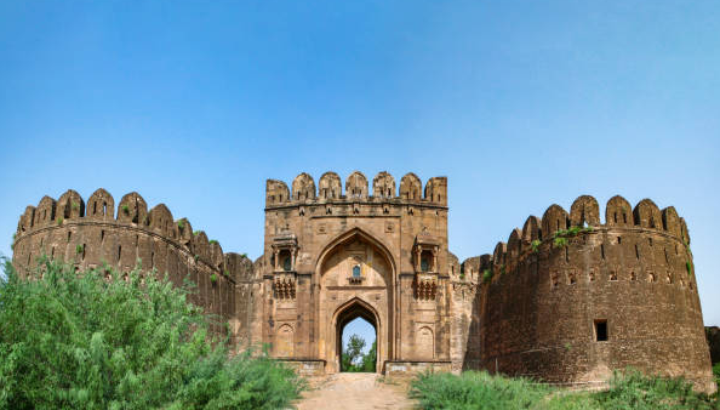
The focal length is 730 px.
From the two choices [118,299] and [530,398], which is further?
[530,398]

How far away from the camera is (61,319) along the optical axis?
35.0ft

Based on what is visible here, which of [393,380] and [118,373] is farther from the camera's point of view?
[393,380]

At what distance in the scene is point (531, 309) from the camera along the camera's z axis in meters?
22.1

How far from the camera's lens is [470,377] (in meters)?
17.6

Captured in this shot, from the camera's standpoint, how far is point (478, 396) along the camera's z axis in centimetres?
1529

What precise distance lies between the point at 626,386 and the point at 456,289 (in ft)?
31.7

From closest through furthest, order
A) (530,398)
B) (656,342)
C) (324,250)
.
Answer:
1. (530,398)
2. (656,342)
3. (324,250)

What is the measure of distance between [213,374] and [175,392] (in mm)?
1486

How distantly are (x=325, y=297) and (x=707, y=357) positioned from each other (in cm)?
1126

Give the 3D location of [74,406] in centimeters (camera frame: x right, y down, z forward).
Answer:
(-398, 282, 1016)

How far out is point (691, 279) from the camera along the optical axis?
2141cm

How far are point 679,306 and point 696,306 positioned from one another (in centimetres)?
118

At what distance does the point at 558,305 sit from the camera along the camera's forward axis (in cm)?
2109

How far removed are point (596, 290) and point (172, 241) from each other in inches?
484

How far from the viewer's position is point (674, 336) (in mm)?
19800

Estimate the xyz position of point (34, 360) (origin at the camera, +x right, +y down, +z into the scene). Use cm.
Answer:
(-466, 223, 1043)

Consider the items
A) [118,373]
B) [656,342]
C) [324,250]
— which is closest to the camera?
[118,373]

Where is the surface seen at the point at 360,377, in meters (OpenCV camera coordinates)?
(0.02, 5.19, 21.91)

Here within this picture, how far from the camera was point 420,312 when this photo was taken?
22559 mm

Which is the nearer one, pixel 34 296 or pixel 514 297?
pixel 34 296

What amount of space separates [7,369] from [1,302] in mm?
1558

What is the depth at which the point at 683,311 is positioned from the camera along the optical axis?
20.3 m
